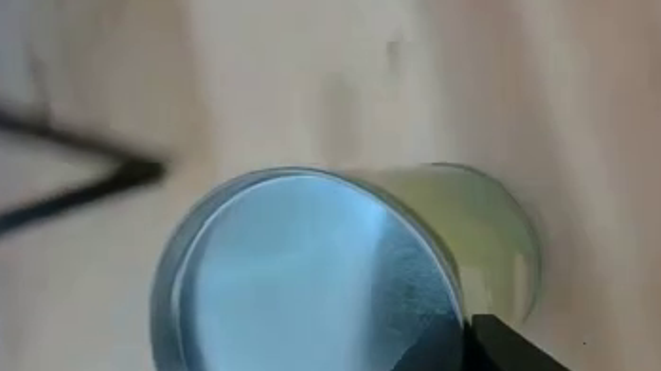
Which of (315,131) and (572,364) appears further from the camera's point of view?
(315,131)

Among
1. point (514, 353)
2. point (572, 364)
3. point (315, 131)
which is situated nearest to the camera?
point (514, 353)

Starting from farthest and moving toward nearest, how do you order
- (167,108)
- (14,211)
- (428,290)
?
1. (14,211)
2. (167,108)
3. (428,290)

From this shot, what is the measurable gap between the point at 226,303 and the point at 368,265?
0.100 ft

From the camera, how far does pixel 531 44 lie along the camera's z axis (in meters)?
0.204

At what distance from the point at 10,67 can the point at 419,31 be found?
0.190m

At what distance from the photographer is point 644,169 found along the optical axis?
7.22 inches

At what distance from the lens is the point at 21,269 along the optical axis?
28.0 centimetres

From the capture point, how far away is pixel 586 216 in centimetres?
18.8

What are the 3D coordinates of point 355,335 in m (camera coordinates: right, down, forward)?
(0.005, 0.027, 0.110)

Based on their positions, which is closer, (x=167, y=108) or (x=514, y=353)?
(x=514, y=353)

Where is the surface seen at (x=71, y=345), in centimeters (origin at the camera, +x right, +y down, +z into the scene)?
(-10.6, 6.7, 26.3)

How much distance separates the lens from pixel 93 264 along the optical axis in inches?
10.41

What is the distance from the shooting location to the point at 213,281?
0.396ft

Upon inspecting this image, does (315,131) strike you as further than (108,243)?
No

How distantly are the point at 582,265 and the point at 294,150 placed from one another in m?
0.111

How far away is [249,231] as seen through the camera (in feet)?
0.383

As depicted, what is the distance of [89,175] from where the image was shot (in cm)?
27.1

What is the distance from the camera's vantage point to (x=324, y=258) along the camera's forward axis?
111 millimetres

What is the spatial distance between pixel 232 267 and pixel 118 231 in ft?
0.517

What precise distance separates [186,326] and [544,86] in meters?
0.139

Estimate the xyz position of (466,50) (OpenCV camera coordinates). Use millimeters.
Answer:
(47, -47, 212)

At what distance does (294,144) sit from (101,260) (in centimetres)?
9.7
